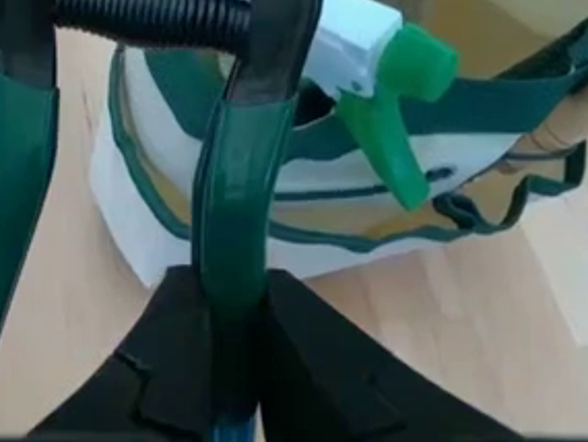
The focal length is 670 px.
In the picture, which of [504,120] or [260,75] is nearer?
[260,75]

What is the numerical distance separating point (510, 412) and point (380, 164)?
0.172 m

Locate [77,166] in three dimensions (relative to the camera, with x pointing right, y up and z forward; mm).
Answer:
(-109, 27, 324)

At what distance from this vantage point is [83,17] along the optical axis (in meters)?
0.085

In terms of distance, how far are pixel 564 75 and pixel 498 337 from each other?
0.486 feet

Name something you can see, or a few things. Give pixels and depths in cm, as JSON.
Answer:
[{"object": "olive-green fabric gardening bag", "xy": [485, 89], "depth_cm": 21.9}, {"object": "dark spring-loaded pruning shears", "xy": [137, 89], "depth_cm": 21.0}]

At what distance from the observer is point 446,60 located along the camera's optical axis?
163 mm

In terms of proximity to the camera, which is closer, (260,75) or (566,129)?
(260,75)

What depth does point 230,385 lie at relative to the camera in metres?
0.094

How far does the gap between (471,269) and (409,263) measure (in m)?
0.031

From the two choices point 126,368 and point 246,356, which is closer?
point 126,368

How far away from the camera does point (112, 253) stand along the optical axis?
1.010 feet

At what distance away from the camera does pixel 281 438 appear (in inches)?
3.43

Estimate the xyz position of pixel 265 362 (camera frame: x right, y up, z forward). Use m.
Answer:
(-0.004, -0.019, 0.093)

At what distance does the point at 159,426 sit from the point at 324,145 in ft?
0.501

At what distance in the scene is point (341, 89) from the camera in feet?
0.595

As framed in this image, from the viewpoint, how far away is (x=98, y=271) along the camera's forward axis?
30.2 centimetres

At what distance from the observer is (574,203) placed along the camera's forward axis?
1.255ft
